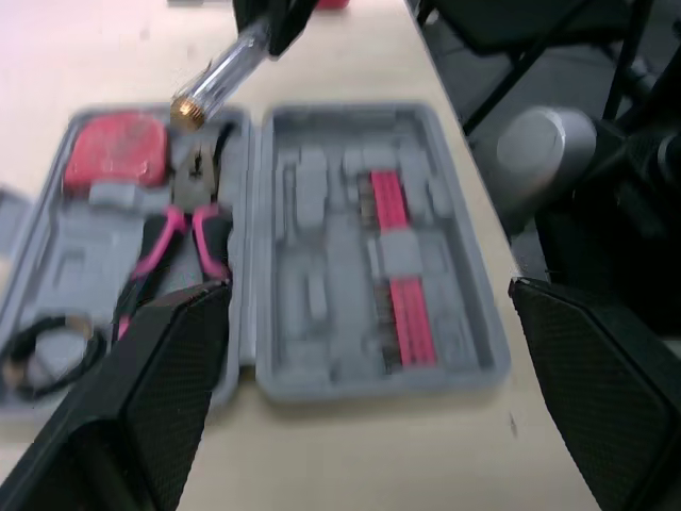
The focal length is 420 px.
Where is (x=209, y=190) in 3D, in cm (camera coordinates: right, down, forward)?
(-7.9, -3.9, 25.0)

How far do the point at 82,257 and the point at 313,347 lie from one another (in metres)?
0.141

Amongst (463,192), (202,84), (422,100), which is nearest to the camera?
(202,84)

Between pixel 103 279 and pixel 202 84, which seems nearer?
pixel 202 84

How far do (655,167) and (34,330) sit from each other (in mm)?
395

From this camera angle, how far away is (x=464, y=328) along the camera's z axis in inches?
8.26

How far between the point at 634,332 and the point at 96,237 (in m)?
0.255

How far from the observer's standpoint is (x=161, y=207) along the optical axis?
24.7 centimetres

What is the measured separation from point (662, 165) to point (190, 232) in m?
0.316

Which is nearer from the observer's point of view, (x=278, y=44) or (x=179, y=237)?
(x=278, y=44)

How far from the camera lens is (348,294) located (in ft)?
0.715

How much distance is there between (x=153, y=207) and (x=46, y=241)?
59 mm

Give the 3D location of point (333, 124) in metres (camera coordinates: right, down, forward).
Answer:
(-0.006, -0.091, 0.289)

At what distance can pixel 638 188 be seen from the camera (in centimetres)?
30.6

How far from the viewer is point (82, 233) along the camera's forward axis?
238mm

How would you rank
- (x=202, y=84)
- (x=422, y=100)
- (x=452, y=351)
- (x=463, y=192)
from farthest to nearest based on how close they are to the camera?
(x=422, y=100), (x=463, y=192), (x=452, y=351), (x=202, y=84)

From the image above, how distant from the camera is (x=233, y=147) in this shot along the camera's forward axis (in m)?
0.276

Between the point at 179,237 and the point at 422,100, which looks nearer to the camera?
the point at 179,237

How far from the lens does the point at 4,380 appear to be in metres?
0.186

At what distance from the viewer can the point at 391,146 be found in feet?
0.926

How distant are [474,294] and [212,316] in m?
0.162

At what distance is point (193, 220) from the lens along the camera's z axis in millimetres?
235

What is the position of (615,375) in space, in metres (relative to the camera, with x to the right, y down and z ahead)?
(0.043, 0.019, 0.064)
